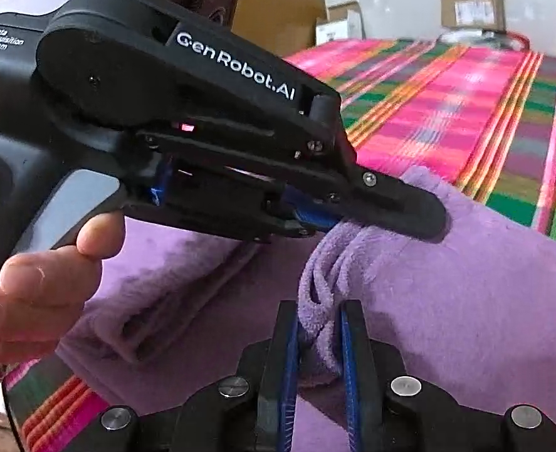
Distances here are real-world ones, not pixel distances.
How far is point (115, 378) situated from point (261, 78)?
18.2cm

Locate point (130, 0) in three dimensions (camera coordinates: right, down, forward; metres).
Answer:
(-0.038, -0.054, 0.078)

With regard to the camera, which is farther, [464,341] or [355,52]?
[355,52]

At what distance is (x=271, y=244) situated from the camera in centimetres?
24.2

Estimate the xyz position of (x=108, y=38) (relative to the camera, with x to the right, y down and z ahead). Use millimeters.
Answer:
(-40, -42, 76)

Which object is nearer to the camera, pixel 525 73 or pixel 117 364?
pixel 117 364

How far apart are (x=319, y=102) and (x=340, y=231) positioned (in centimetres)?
5.4

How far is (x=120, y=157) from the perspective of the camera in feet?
0.37

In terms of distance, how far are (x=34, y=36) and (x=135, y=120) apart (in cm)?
4.4

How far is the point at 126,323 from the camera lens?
0.605ft

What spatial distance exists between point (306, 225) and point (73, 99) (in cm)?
10.0

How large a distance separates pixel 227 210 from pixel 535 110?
1.214ft

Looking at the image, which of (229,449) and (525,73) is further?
(525,73)

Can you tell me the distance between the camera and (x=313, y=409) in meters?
0.15

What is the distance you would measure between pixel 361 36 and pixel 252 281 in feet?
4.66

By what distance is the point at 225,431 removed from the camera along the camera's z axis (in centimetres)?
6.9

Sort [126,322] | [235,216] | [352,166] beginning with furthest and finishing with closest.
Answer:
[126,322], [235,216], [352,166]

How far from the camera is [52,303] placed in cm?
10.3

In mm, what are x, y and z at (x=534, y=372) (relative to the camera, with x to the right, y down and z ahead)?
(93, 56, 113)

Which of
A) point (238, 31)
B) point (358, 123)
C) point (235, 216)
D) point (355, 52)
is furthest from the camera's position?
point (238, 31)

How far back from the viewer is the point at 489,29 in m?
0.96

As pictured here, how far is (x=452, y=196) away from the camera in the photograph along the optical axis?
15.1 centimetres

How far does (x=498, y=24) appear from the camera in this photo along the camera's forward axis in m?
0.95
